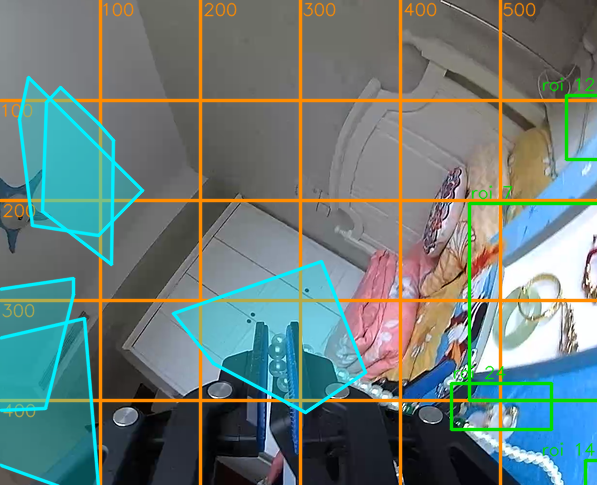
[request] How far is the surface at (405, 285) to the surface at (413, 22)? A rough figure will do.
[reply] 1.1 m or so.
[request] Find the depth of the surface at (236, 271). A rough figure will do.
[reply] Roughly 2.5 m from the viewpoint.
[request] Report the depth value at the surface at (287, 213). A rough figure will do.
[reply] It's 2.5 m away.
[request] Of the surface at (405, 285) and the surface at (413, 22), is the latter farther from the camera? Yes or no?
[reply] No.
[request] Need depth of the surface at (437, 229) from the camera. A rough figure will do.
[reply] Somewhere near 1.0 m.
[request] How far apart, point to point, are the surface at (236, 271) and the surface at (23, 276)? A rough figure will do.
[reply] The distance is about 1.8 m.
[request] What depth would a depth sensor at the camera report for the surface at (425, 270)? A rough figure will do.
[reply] That's 1.3 m.
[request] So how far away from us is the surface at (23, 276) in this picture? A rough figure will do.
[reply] Roughly 1.5 m.
